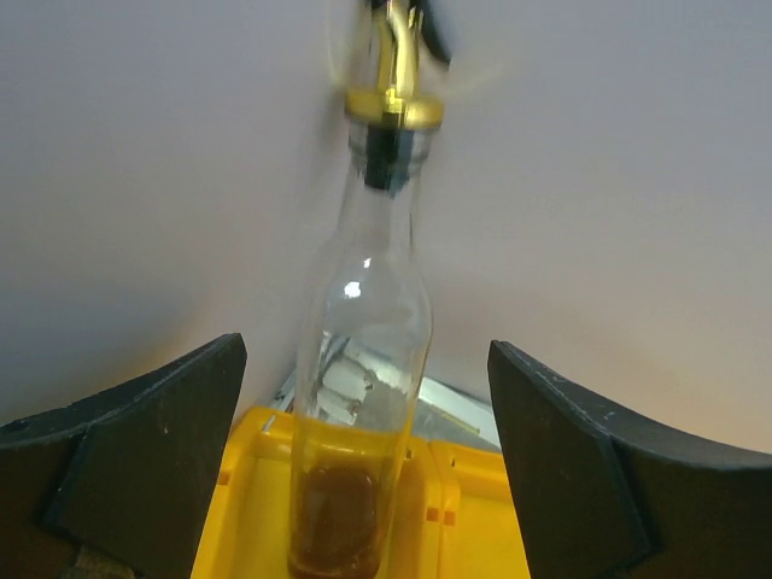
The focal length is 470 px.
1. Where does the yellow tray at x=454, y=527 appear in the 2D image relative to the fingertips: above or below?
below
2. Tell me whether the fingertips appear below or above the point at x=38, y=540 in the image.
above
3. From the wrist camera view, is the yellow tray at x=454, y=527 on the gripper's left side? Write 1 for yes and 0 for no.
0
